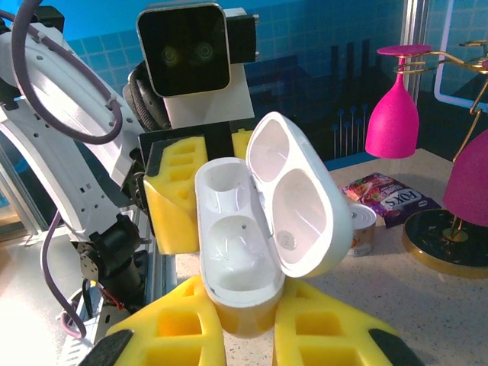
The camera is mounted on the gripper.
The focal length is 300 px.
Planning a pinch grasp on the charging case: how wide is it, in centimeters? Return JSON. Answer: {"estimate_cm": 4.1}
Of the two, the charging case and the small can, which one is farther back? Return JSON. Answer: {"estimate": "small can"}
